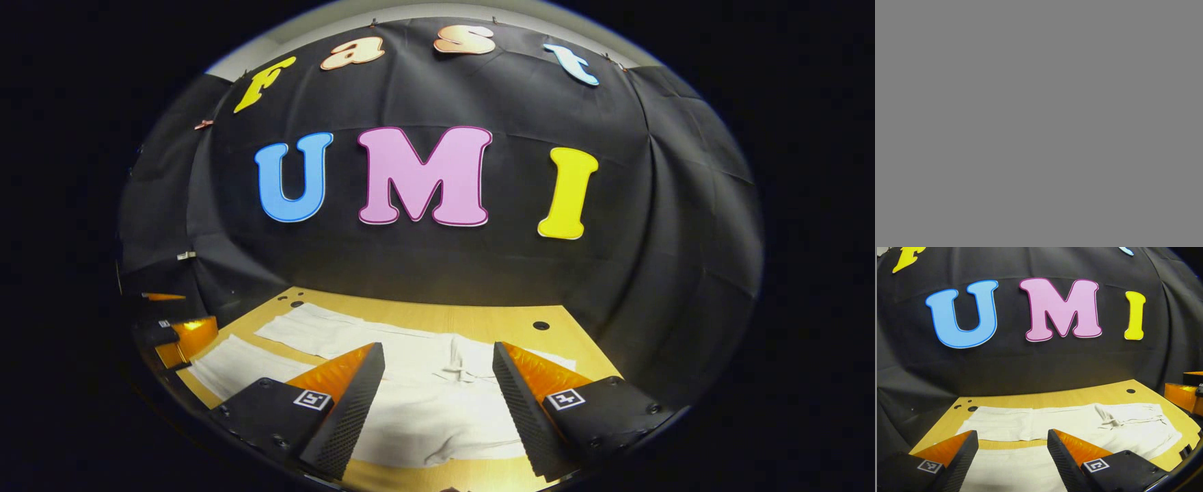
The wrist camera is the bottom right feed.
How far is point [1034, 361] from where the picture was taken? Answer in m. roughly 0.652 m
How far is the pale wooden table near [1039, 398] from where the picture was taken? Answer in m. roughly 0.723 m
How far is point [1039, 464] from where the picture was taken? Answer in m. roughly 0.330 m
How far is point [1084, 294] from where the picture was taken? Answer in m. roughly 0.520 m
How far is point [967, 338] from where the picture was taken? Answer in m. roughly 0.541 m
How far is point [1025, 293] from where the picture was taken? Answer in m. roughly 0.503 m
